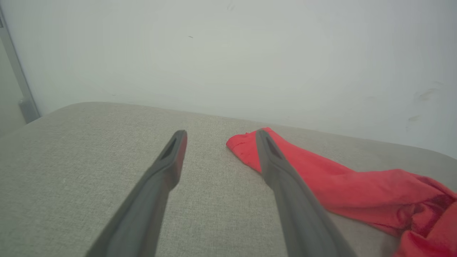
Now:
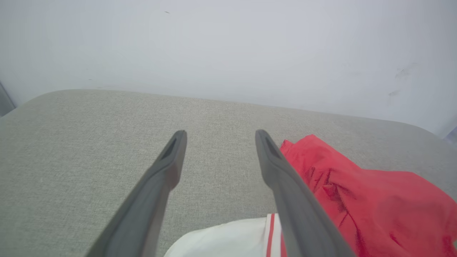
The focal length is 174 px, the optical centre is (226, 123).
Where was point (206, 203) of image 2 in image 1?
[225, 216]
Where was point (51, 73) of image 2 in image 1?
[79, 87]
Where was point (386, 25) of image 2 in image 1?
[399, 51]
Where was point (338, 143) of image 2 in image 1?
[358, 164]
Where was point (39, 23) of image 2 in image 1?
[75, 42]
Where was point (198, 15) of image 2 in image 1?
[219, 40]
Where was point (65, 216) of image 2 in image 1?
[84, 218]
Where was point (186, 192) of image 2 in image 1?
[204, 202]
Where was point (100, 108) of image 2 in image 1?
[123, 119]
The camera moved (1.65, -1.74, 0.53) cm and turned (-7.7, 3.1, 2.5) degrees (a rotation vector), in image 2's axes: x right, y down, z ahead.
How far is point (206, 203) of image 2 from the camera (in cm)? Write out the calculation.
Same point in image 1: (225, 216)
Lens distortion: small
Corrected for the turn = (225, 216) rotated by (7.7, -3.1, -2.5) degrees = (219, 188)
Disparity in y = 188 - 203 = -15 px
Pixels from centre = 188 - 123 = 65 px
Depth = (focal length * move down - pixels from centre * move ahead) / disparity = (174 * (-1.74) - 65 * 0.53) / (-15) = (-302.76 - 34.45) / (-15) = -337.21 / (-15) = 22.5 cm
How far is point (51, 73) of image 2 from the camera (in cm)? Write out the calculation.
Same point in image 1: (79, 87)
Lens distortion: too large to triangulate
Estimated depth ≈ 56.2 cm
